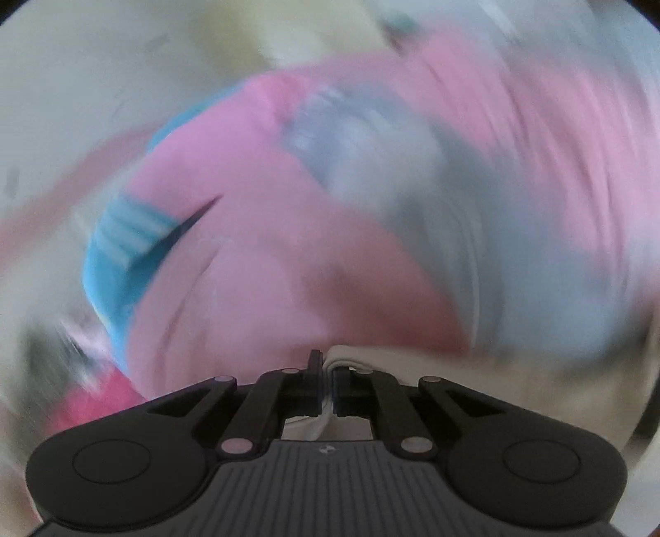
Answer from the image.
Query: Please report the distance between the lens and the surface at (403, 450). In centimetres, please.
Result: 5.9 cm
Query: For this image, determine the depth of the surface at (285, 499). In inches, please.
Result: 1.8 in
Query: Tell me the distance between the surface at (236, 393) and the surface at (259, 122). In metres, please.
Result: 0.368 m
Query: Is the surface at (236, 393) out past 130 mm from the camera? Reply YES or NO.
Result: NO
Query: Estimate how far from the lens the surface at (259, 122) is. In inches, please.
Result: 13.9 in
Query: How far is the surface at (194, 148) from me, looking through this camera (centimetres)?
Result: 32.2 cm
